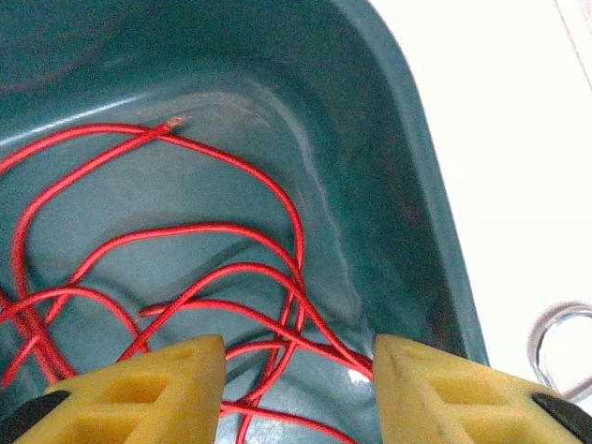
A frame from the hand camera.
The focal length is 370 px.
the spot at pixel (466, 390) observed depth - 73 mm
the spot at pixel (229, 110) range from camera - 129 mm
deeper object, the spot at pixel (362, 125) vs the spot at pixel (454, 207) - the spot at pixel (454, 207)
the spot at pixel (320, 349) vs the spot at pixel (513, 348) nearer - the spot at pixel (320, 349)
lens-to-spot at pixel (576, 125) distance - 153 mm
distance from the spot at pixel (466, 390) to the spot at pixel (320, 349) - 76 mm
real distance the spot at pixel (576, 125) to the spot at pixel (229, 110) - 142 mm
